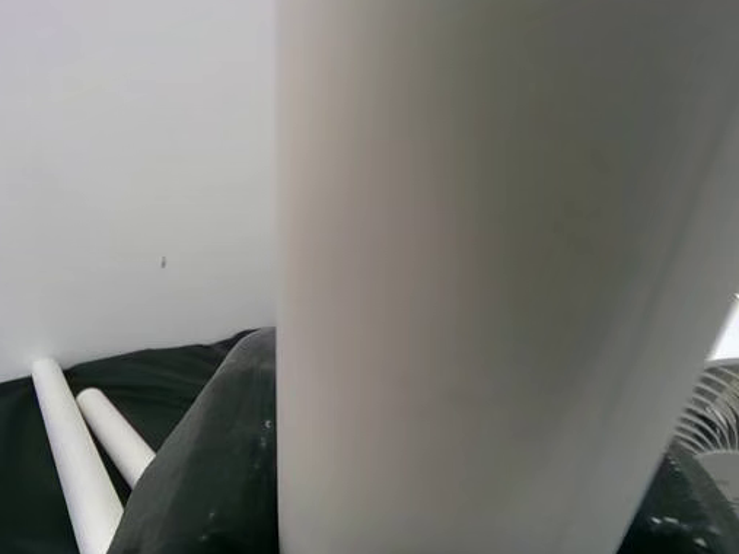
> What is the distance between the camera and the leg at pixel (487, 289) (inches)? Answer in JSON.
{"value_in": 2.1}
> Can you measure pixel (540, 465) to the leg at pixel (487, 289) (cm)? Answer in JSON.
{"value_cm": 2.1}
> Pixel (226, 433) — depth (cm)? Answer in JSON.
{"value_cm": 6.1}
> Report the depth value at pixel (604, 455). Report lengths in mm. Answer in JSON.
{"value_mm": 62}
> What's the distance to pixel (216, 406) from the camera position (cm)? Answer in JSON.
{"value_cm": 6.6}
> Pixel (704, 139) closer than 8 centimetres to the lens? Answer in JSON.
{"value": true}
